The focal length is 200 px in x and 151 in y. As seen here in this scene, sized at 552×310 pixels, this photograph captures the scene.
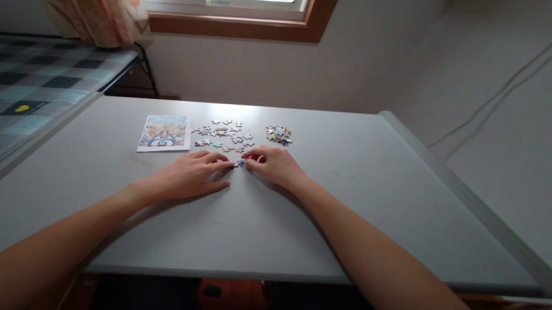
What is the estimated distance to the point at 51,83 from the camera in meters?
0.58

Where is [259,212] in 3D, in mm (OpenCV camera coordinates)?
(-28, 122, 336)

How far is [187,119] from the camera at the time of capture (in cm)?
45.7

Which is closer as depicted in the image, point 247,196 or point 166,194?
point 166,194

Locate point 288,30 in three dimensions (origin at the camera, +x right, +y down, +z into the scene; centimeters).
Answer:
(6.4, -86.5, 104.1)

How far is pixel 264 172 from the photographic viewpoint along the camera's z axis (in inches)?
13.44

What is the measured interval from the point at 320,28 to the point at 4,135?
1.35 meters

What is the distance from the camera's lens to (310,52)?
1113mm

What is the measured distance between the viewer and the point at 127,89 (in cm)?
83.6

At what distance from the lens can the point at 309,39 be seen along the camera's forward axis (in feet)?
3.53

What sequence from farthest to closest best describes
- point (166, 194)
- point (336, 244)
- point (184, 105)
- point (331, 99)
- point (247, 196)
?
1. point (331, 99)
2. point (184, 105)
3. point (247, 196)
4. point (336, 244)
5. point (166, 194)

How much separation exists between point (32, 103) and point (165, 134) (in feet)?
1.91

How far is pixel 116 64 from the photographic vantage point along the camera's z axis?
0.75 meters

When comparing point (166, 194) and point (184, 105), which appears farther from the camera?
point (184, 105)

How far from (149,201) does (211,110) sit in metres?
0.35

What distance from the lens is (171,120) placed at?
442 mm

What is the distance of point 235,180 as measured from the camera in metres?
0.36

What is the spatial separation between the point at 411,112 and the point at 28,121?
5.840 ft

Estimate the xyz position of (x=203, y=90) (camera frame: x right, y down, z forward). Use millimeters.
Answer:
(-483, -579, 1258)

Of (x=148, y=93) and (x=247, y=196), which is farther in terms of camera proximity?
(x=148, y=93)

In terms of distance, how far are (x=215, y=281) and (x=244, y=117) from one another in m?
0.79

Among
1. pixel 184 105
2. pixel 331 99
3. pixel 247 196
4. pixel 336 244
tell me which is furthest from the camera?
pixel 331 99

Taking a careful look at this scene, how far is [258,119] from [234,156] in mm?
169
